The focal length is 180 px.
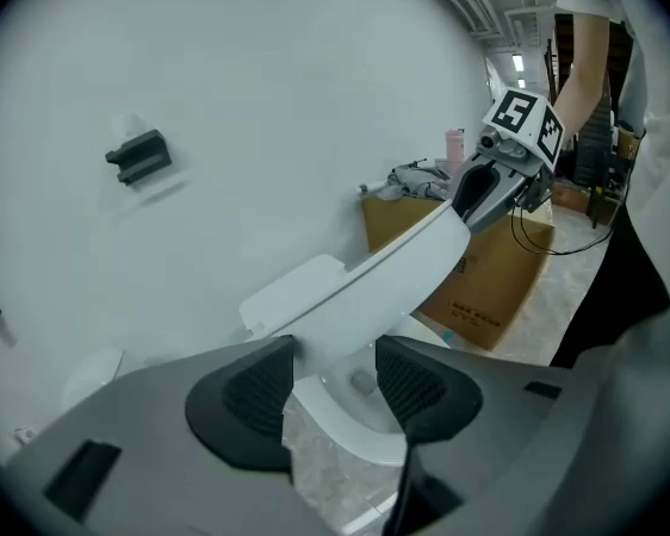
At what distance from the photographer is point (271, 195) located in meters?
0.635

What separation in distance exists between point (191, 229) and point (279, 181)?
0.366m

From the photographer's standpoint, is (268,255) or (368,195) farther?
(368,195)

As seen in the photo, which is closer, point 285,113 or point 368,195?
point 285,113

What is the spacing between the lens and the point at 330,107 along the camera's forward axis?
599mm

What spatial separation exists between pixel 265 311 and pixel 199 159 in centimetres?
54.9

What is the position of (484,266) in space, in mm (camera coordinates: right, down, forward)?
(542, 4, 544)

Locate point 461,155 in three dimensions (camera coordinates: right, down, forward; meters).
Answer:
(0.673, -0.581, 0.721)

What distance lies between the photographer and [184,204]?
0.471m

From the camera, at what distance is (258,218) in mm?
642

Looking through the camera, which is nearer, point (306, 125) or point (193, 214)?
point (193, 214)

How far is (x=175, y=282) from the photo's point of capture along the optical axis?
0.543 metres

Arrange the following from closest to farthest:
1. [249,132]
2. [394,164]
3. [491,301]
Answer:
[249,132] → [491,301] → [394,164]

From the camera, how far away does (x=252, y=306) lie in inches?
23.26

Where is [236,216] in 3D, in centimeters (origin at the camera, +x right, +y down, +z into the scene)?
(-35.9, -18.4, 59.2)

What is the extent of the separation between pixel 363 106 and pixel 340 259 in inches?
31.43

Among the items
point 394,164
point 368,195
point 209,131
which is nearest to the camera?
point 209,131

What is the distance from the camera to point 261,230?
66.9 centimetres

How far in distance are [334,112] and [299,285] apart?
0.744 meters

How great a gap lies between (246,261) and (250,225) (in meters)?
0.146

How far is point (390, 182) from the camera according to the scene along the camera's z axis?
0.796m

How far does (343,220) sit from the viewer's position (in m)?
0.884

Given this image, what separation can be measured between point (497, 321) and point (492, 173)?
72.4 centimetres
